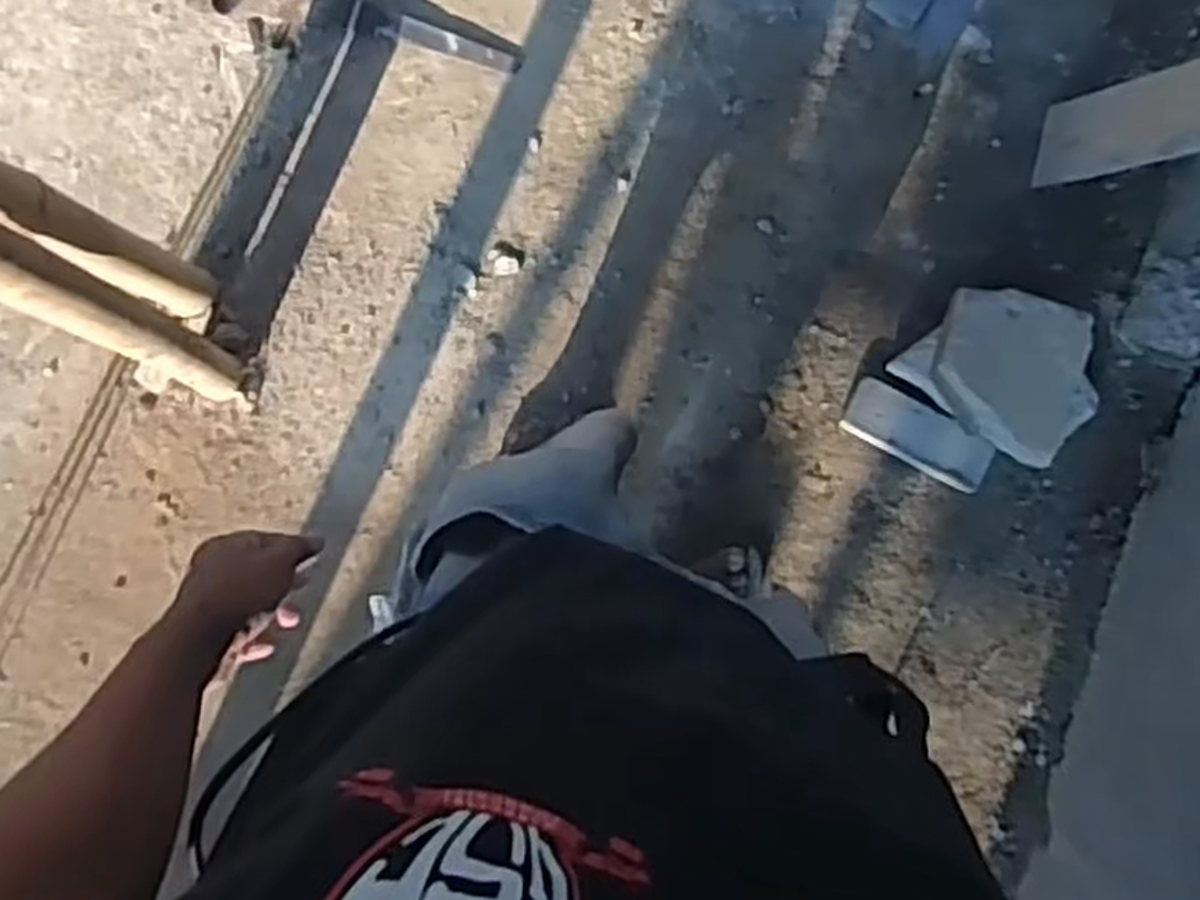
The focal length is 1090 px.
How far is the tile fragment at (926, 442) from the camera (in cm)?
143.9
